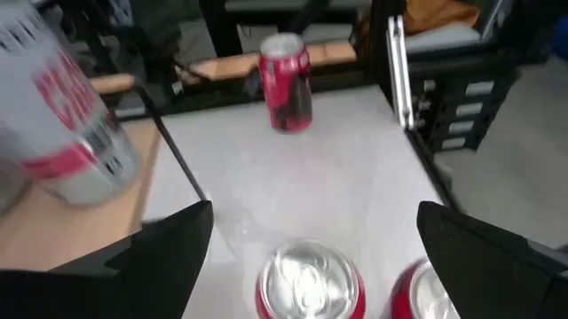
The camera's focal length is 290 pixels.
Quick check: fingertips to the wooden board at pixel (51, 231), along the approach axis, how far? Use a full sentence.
To be level with the wooden board at pixel (51, 231), the gripper must still advance 4.9 centimeters.
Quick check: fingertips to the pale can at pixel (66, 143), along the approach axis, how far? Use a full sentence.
To be level with the pale can at pixel (66, 143), the gripper must still advance 4.5 centimeters.
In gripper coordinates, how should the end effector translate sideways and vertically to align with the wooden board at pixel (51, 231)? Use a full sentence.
To center the wooden board at pixel (51, 231) on the tool axis, the gripper moves 15.1 centimeters left and 4.2 centimeters down.
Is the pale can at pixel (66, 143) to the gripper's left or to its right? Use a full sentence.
To bring the tool in line with the pale can at pixel (66, 143), nudge it left.
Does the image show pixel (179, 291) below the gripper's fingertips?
Yes.
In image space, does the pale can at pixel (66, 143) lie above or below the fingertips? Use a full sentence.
In the picture, the pale can at pixel (66, 143) is above the fingertips.
